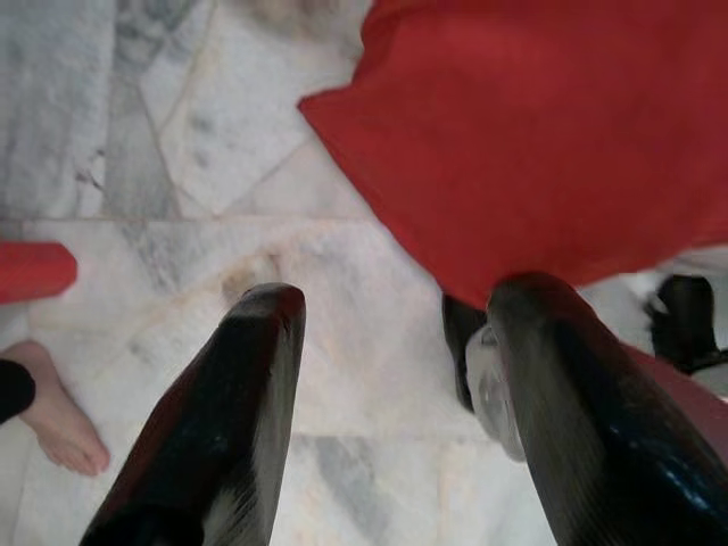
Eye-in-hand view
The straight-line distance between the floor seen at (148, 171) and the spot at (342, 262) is 304 mm.
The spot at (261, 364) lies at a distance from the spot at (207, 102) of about 652 mm.
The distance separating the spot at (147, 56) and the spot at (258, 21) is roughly 164 mm.
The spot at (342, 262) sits 640 mm from the camera.
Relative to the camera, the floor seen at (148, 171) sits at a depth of 656 mm.
